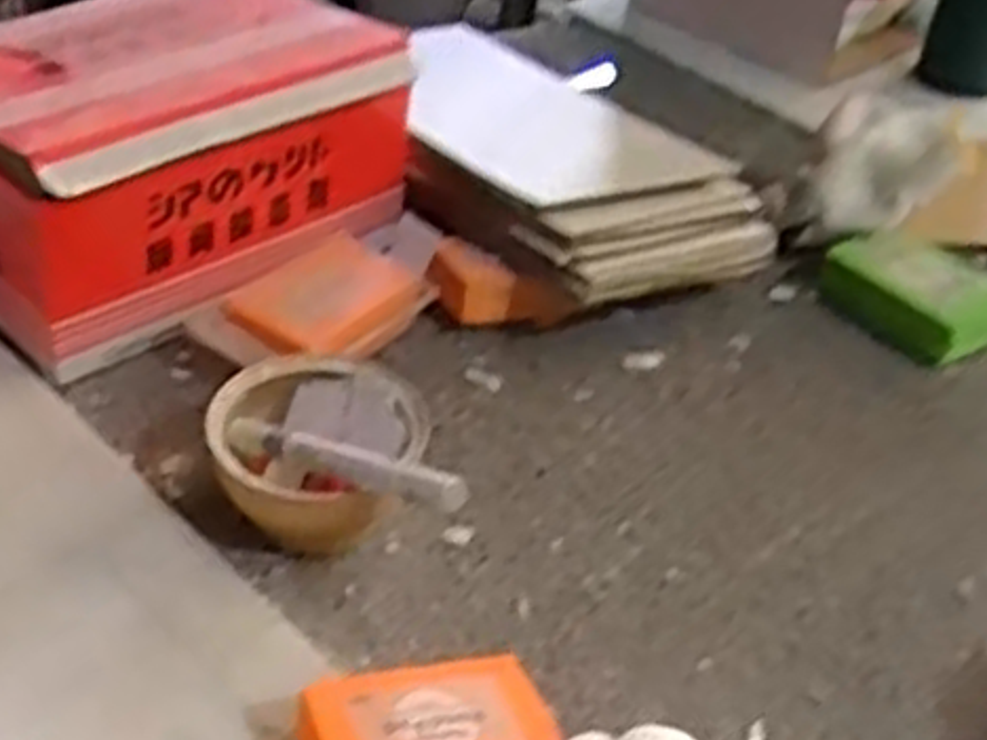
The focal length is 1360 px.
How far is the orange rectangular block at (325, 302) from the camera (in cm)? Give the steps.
Endpoints: (261, 344), (407, 264)
True span ≈ 9.1 cm
Span in pixels = √((407 − 261)² + (344 − 264)²) = 166 px
Depth = focal length × true span ÷ span in pixels = 1360 × 9.1 ÷ 166 = 74.6 cm
